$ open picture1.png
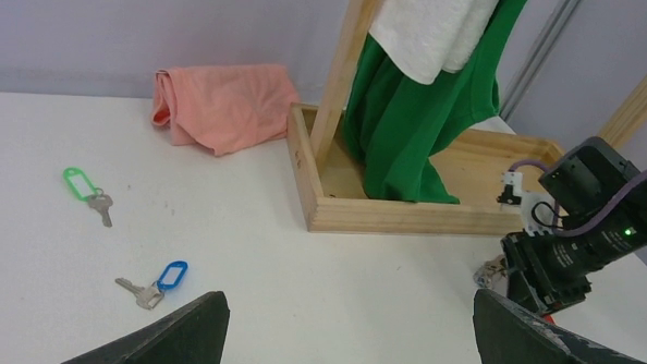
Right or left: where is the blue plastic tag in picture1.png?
left
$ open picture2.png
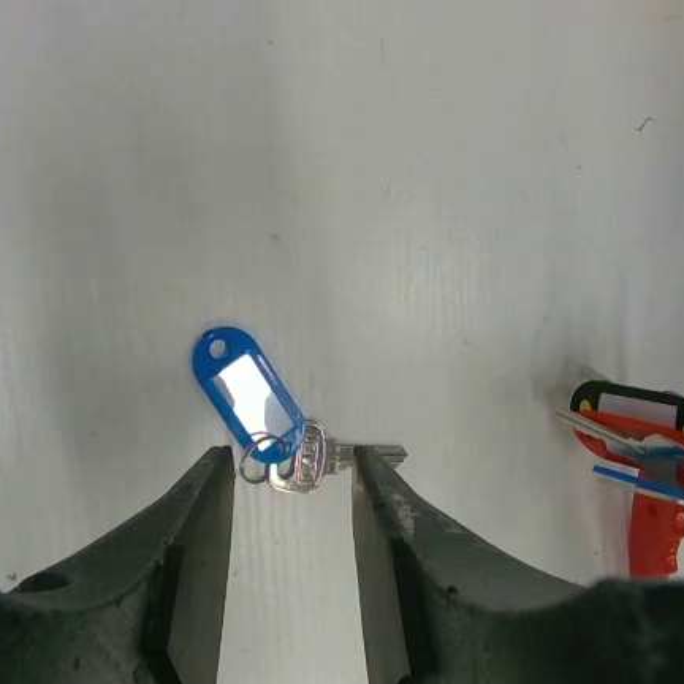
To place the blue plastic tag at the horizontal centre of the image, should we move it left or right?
right
